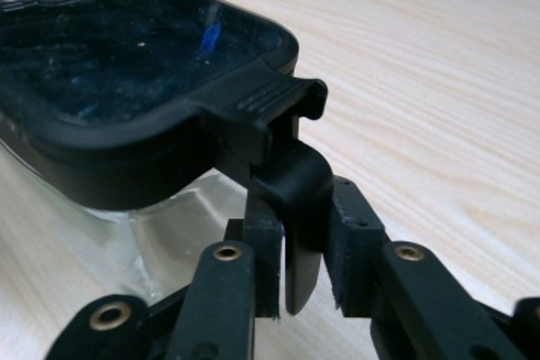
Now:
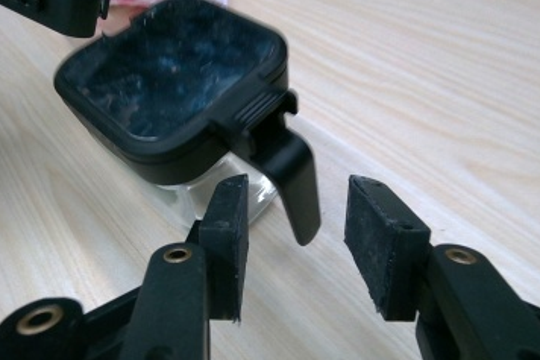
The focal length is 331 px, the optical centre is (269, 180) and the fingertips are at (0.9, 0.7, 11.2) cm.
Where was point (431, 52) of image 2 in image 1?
[414, 87]
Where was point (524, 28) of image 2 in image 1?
[501, 71]
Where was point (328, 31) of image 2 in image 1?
[305, 58]
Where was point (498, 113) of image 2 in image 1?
[490, 153]
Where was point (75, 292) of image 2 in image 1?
out of view
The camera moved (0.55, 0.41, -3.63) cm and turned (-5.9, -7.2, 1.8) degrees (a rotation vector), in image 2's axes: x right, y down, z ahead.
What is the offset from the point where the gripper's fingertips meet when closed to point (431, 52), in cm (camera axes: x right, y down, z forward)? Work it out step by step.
Match in image 1: (414, 87)
Lens distortion: small
With the camera's turn undone = (414, 87) rotated by (5.9, 7.2, -1.8) degrees = (470, 35)
Parallax in x = 470 - 431 = 39 px
Pixels from centre = 470 - 269 = 201 px
Depth = (focal length · move right - pixels from centre · move ahead) / parallax = (331 · 0.55 - 201 · (-3.63)) / 39 = (182.05 - (-729.63)) / 39 = 911.68 / 39 = 23.4 cm
Right of the camera ≈ 11.6 cm
Down from the camera ≈ -9.1 cm
Offset = (right, down, depth) - fingertips = (11.6, -9.1, 23.4) - (0.9, 0.7, 11.2) = (10.7, -9.8, 12.2) cm
Between the fingers? no
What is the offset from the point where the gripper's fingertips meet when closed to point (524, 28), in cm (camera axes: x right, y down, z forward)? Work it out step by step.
Match in image 1: (501, 71)
Lens distortion: small
With the camera's turn undone = (501, 71) rotated by (5.9, 7.2, -1.8) degrees = (577, 8)
Parallax in x = 577 - 524 = 53 px
Pixels from centre = 577 - 269 = 308 px
Depth = (focal length · move right - pixels from centre · move ahead) / parallax = (331 · 0.55 - 308 · (-3.63)) / 53 = (182.05 - (-1118.04)) / 53 = 1300.09 / 53 = 24.5 cm
Right of the camera ≈ 19.1 cm
Down from the camera ≈ -11.4 cm
Offset = (right, down, depth) - fingertips = (19.1, -11.4, 24.5) - (0.9, 0.7, 11.2) = (18.2, -12.1, 13.3) cm
Between the fingers? no
